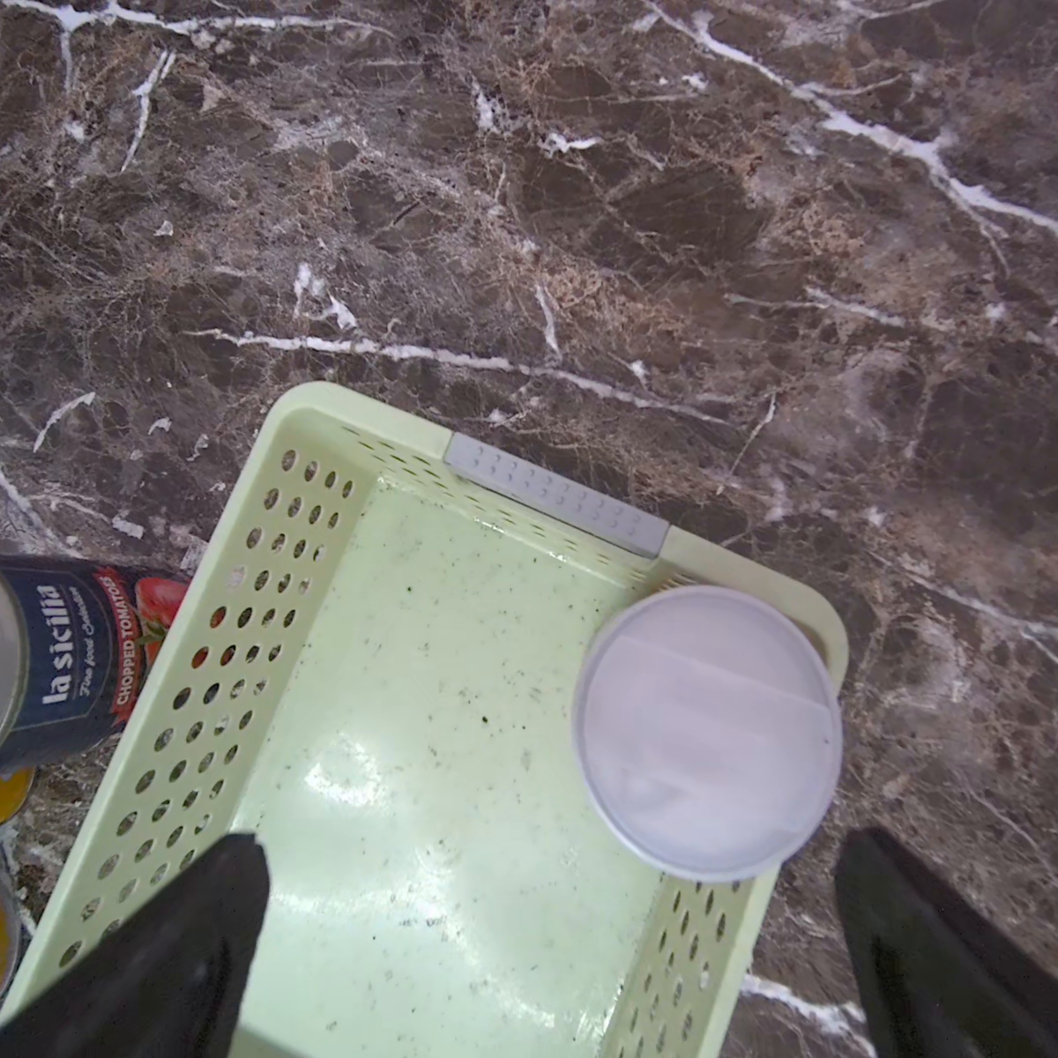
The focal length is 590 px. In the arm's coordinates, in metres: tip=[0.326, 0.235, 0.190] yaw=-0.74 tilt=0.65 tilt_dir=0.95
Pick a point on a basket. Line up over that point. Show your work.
Basket: at (353, 711)
Going straight down, the gripper lands at: (581, 727)
Offset right in the picture: about -0.107 m
Offset up in the picture: about 0.006 m
Picture right, in the arm's axes = (cos(yaw), sin(yaw)) = (cos(-0.74), sin(-0.74)) = (0.738, -0.674)
Picture up, in the arm's axes = (-sin(yaw), cos(yaw)) = (0.674, 0.738)
Move = offset right * picture right + offset up * picture up = -0.107 * (0.738, -0.674) + 0.006 * (0.674, 0.738) = (-0.075, 0.077) m
Goal = tip + move = (0.326, 0.235) + (-0.075, 0.077) = (0.251, 0.312) m
Length of the move = sqrt((-0.075)^2 + 0.077^2) = 0.107 m
Already lined up (within 0.02 m)? 0.107 >= 0.02, so no
